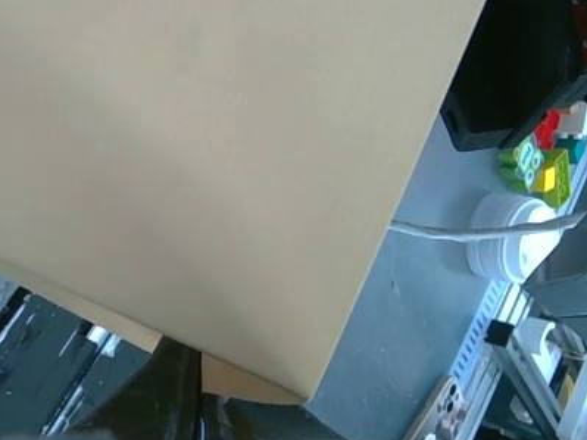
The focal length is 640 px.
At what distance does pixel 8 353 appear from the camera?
331 mm

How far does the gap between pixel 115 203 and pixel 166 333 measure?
0.024 meters

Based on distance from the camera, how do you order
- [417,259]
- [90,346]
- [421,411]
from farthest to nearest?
[421,411]
[417,259]
[90,346]

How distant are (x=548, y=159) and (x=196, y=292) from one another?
29.20 inches

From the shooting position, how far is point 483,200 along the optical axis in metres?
0.711

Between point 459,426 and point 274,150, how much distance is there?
69.8 centimetres

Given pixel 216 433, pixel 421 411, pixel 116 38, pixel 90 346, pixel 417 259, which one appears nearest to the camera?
pixel 216 433

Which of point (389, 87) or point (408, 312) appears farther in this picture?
point (408, 312)

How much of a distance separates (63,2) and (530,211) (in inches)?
25.49

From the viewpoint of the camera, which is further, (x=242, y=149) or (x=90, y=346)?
(x=90, y=346)

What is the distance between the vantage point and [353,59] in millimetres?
110

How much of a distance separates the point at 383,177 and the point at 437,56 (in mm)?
22

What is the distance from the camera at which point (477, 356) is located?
0.752 metres

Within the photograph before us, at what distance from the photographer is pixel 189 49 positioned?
0.348 ft

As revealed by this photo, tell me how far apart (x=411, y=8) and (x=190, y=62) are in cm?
3.8

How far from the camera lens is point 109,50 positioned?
104 mm

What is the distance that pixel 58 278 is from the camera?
102 millimetres

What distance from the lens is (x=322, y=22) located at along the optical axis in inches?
4.31

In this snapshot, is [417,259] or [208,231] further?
[417,259]

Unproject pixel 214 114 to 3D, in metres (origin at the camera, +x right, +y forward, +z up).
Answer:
(-0.014, 0.107, 0.018)

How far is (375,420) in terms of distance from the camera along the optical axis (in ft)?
2.018

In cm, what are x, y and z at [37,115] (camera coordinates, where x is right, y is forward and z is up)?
(-4.3, 10.2, 1.8)

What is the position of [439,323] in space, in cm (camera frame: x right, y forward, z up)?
(14.8, 68.1, -10.7)
